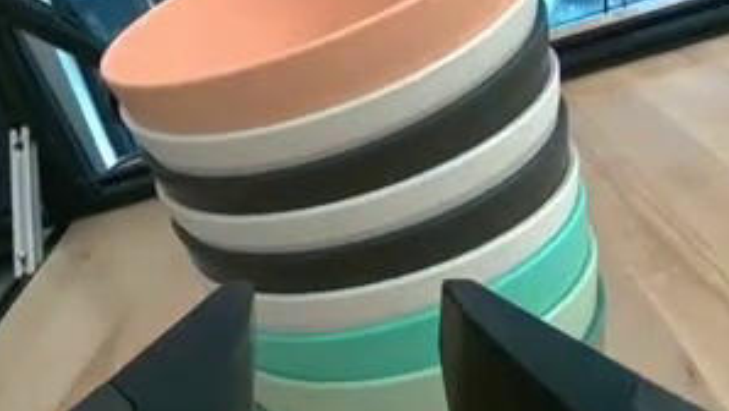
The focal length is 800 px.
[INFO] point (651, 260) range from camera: 458 mm
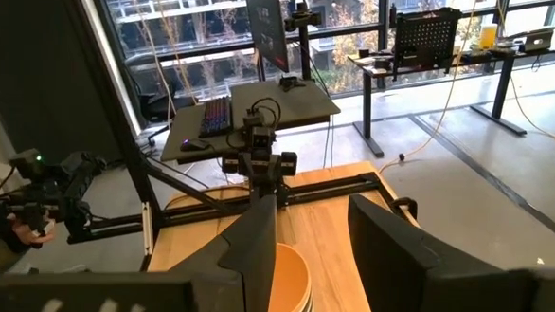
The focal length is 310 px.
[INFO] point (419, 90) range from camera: 4134 mm
